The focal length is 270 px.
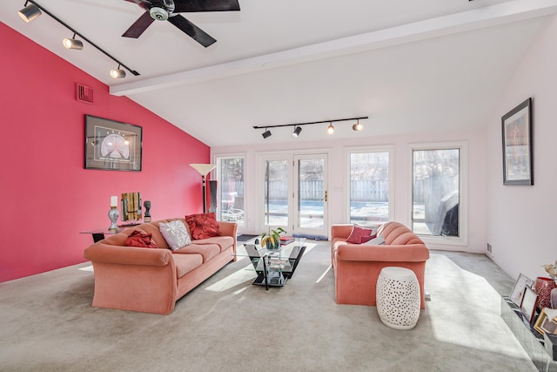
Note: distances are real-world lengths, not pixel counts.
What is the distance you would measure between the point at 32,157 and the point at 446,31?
508 centimetres

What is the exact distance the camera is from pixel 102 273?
2.67m

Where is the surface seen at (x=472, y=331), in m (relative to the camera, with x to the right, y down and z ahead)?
(1.62, 1.22, 2.23)

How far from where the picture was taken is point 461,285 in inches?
127

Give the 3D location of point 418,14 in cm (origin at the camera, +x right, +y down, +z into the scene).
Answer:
(131, -161, 250)

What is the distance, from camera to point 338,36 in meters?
2.87

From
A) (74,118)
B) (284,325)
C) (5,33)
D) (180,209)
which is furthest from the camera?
(180,209)

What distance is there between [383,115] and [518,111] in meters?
1.76

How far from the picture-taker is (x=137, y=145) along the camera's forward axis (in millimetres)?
4883

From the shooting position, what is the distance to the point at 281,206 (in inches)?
247

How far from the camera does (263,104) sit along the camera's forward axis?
4.57m

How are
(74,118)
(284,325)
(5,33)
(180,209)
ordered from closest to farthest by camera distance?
1. (284,325)
2. (5,33)
3. (74,118)
4. (180,209)

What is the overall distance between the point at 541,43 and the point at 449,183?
2723 mm

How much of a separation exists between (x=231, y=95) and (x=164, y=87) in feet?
3.45

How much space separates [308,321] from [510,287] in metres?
2.61

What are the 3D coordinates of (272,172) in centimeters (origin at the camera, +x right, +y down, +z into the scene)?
(-13, -33, 633)

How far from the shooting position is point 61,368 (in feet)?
5.91

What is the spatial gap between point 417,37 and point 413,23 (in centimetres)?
14

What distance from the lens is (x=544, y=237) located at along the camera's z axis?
8.90ft

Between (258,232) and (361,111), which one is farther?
(258,232)

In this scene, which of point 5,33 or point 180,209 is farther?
point 180,209

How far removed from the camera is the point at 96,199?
4266mm

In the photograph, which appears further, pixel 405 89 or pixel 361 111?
pixel 361 111
